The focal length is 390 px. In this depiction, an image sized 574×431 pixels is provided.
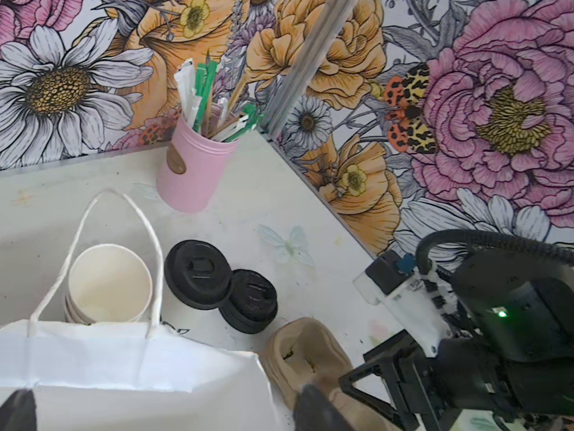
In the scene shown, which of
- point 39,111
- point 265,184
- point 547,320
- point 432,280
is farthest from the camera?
point 265,184

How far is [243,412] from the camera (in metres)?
0.278

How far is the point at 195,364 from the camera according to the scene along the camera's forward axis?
10.55 inches

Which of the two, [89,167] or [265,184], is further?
[265,184]

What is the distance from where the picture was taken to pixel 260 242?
72.9 cm

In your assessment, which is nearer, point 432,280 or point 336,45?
point 432,280

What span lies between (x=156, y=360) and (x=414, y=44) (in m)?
0.738

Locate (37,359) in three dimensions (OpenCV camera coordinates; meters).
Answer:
(-0.152, 0.085, 0.213)

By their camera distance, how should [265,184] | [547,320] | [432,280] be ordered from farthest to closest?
[265,184] > [432,280] > [547,320]

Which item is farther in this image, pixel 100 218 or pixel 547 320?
pixel 100 218

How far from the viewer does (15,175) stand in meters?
0.539

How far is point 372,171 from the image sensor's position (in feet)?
2.998

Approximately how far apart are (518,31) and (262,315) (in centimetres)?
56.5

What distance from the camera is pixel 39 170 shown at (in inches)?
22.60

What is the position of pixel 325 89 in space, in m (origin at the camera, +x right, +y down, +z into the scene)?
(0.076, -0.267, 0.930)

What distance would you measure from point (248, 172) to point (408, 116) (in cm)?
31.7

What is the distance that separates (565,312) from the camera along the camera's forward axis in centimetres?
34.2

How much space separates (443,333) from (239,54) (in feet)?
1.872

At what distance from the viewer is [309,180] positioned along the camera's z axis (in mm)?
1016

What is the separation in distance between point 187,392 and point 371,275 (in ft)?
0.774

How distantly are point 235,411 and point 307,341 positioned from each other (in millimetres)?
298

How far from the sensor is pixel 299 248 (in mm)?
772

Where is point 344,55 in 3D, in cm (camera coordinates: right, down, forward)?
(11.2, -31.9, 88.4)
